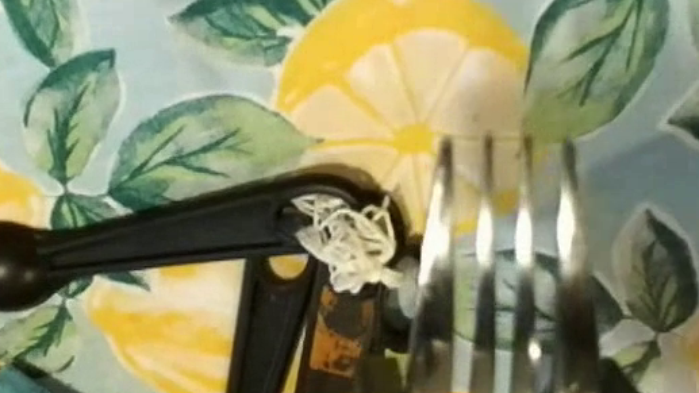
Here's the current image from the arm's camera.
The distance from the camera to point (x=72, y=241) is 0.299 meters.
The range from the camera to point (x=183, y=139) is 0.289 meters.
Ranking point (x=129, y=351) and point (x=392, y=382) by depth, the farther comes out as point (x=129, y=351).
The distance from the camera to point (x=69, y=297) is 0.309 meters.
Point (x=304, y=250) appears at a camera distance of 0.285 meters.
